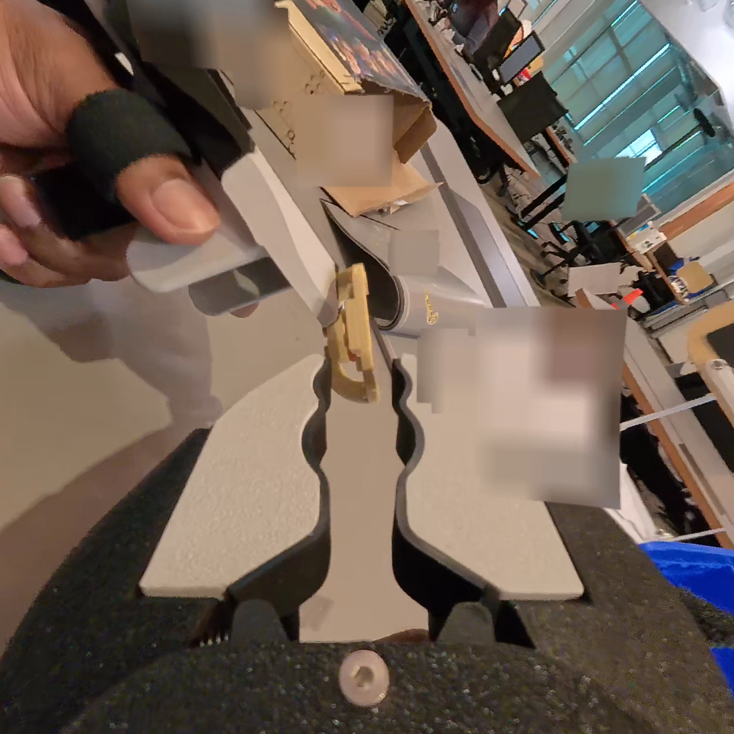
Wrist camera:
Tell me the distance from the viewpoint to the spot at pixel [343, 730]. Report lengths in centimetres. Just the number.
4.3
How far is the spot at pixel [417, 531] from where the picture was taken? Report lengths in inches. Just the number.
2.8
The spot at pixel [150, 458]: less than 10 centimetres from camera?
no
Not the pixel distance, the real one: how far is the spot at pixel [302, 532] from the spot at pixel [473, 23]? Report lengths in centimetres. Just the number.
419.1
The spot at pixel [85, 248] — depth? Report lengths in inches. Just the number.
6.4
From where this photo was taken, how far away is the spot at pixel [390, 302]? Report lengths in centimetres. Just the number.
39.2
